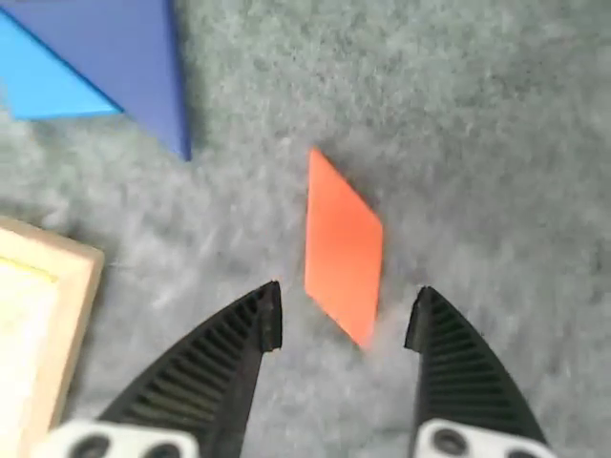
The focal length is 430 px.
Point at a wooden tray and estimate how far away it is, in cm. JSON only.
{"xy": [60, 287], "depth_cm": 14.6}
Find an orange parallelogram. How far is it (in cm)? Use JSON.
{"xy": [344, 243], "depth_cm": 14.8}
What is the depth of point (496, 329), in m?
0.163
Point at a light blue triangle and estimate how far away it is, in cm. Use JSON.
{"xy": [43, 86], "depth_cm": 13.0}
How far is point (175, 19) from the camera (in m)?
0.132
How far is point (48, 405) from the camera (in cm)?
15.8
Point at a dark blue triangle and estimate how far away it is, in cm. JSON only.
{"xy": [125, 57], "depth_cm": 12.8}
